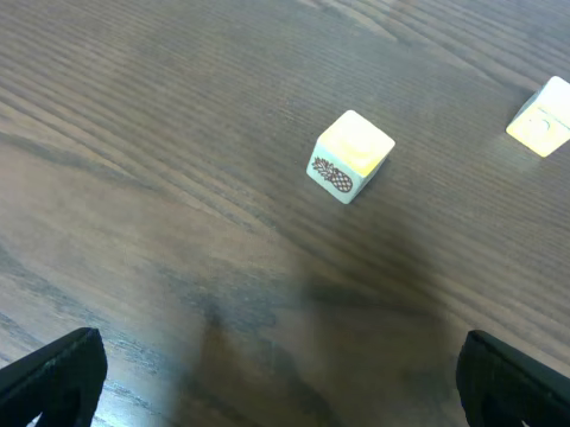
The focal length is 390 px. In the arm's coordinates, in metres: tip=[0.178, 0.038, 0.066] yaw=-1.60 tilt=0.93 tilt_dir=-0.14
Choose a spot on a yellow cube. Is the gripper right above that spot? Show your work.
Yellow cube: pixel (350, 157)
Spot straight below the gripper: (249, 374)
Offset right in the image ≈ 0.041 m
Offset up in the image ≈ 0.093 m
Image right, in the arm's axes = (cos(yaw), sin(yaw)) = (cos(-1.60), sin(-1.60)) = (-0.029, -1.000)
Image up, in the arm's axes = (-sin(yaw), cos(yaw)) = (1.000, -0.029)
Move = offset right × image right + offset up × image up = 0.041 × (-0.029, -1.000) + 0.093 × (1.000, -0.029) = (0.092, -0.044) m
New position = tip + move = (0.178, 0.038) + (0.092, -0.044) = (0.270, -0.006) m
Distance to move = √(0.092² + (-0.044)²) = 0.102 m
Lined up (within 0.02 m)? 0.102 ≥ 0.02, so no
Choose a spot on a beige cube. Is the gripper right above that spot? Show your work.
Beige cube: pixel (551, 115)
Spot straight below the gripper: (249, 374)
Offset right in the image ≈ 0.166 m
Offset up in the image ≈ 0.138 m
Image right, in the arm's axes = (cos(yaw), sin(yaw)) = (cos(-1.60), sin(-1.60)) = (-0.029, -1.000)
Image up, in the arm's axes = (-sin(yaw), cos(yaw)) = (1.000, -0.029)
Move = offset right × image right + offset up × image up = 0.166 × (-0.029, -1.000) + 0.138 × (1.000, -0.029) = (0.133, -0.170) m
New position = tip + move = (0.178, 0.038) + (0.133, -0.170) = (0.311, -0.132) m
Distance to move = √(0.133² + (-0.170)²) = 0.216 m
Lined up (within 0.02 m)? 0.216 ≥ 0.02, so no
